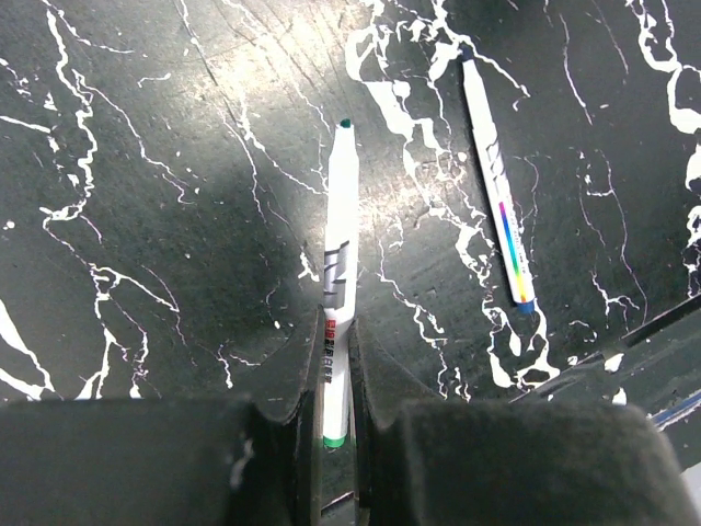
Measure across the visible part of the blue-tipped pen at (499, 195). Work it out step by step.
True size ≈ 12.8 cm
Opposite edges: (467, 60), (527, 311)
Size in the image = √((527 − 467)² + (311 − 60)²) = 258 px
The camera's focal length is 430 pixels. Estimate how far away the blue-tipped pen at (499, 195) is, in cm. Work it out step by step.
Distance = focal length × true size / size in the image = 430 × 12.8 / 258 = 21.3 cm
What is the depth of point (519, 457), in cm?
3.1
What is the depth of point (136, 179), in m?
0.179
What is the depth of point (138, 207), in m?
0.182
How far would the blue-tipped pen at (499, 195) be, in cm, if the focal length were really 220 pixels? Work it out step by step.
Distance = focal length × true size / size in the image = 220 × 12.8 / 258 = 10.9 cm
